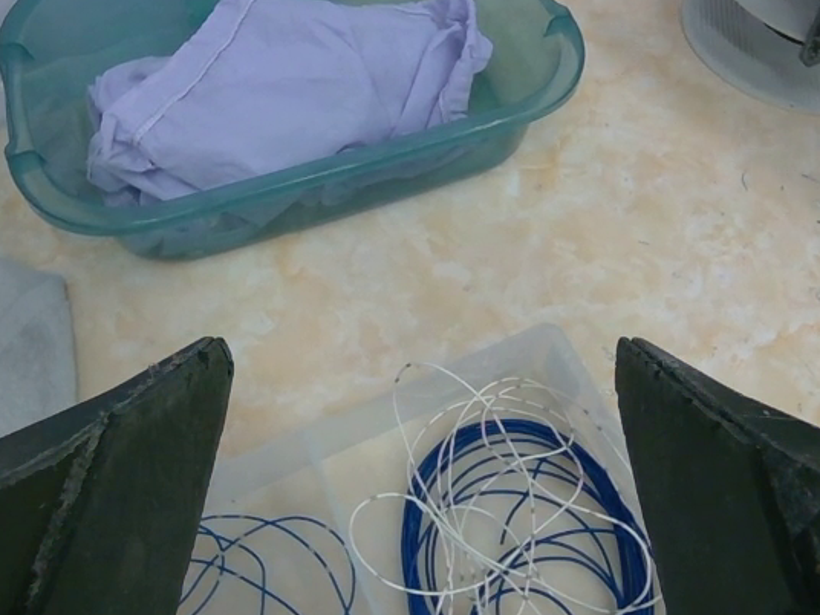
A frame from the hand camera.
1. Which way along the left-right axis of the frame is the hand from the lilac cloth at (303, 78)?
right
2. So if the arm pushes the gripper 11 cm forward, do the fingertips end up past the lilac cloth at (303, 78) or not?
no
